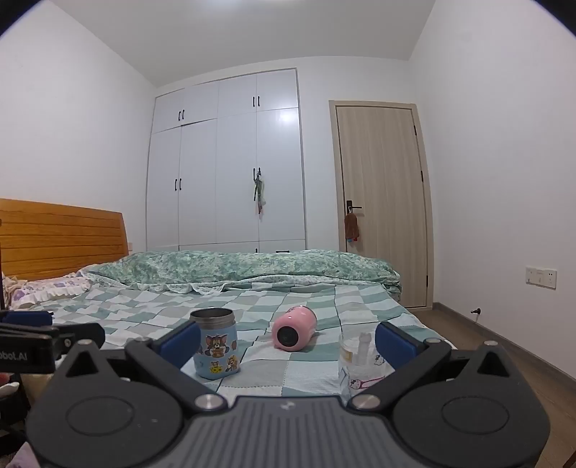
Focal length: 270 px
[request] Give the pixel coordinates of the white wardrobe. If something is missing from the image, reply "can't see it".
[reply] <223, 173>
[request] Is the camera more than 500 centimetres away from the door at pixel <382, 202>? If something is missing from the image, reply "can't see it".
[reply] no
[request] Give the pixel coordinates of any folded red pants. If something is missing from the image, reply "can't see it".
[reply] can't see it
